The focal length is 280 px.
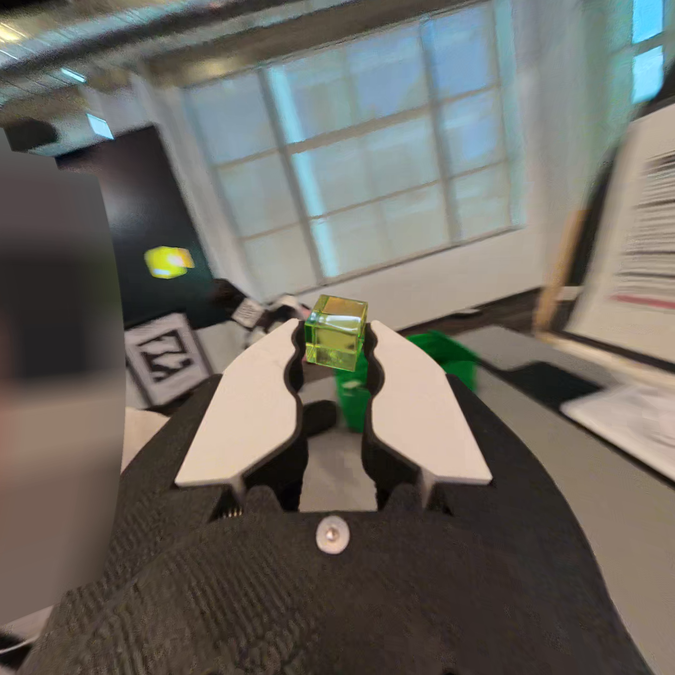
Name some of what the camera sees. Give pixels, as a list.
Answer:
- green bin [449, 358]
- clear yellow-green cube [336, 334]

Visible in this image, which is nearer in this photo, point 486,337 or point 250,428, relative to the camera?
point 250,428

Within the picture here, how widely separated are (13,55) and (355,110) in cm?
241.7

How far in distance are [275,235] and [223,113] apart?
1.123 meters

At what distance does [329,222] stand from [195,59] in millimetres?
1711

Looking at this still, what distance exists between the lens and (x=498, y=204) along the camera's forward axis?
3.070 meters

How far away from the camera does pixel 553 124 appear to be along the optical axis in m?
2.646

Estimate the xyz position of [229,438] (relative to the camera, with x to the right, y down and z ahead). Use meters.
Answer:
(-0.028, 0.026, 0.072)

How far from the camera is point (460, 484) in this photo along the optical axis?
0.062 metres

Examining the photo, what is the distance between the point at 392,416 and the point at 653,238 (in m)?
0.478

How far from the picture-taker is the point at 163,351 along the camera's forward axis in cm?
95.0

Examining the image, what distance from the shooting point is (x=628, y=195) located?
37.1cm

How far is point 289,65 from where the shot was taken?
2.549 meters

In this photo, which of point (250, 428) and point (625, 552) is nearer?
point (250, 428)

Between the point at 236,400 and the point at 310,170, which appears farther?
the point at 310,170

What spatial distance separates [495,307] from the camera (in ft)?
10.394

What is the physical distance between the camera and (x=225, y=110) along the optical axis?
2.589 meters

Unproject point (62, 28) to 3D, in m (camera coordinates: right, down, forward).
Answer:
(-1.680, -1.888, 1.731)
